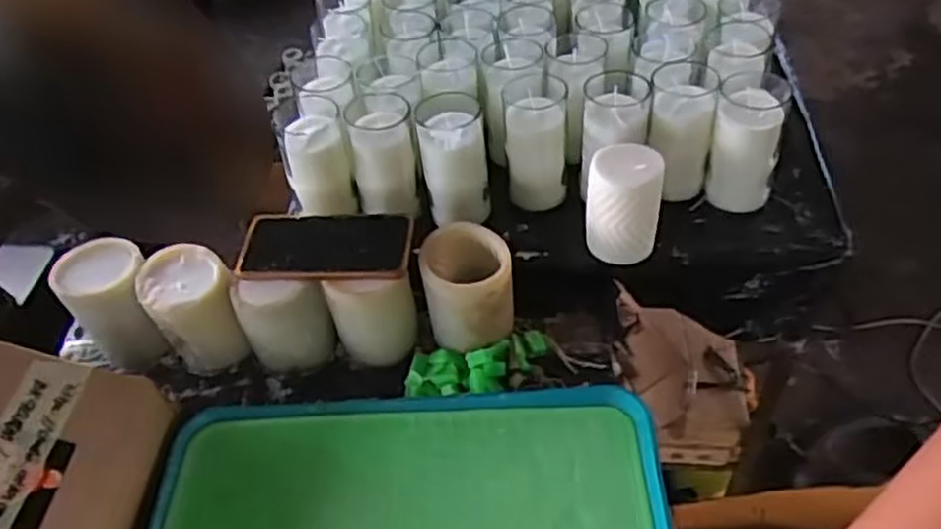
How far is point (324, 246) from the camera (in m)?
0.710
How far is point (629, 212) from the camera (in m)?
0.716
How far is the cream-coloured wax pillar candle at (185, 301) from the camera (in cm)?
75.3
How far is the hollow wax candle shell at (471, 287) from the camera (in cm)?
73.3
